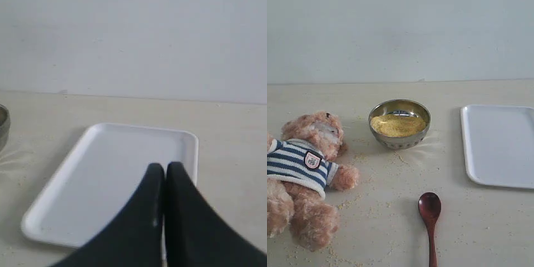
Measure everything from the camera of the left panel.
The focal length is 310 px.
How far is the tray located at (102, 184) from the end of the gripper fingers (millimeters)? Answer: 341
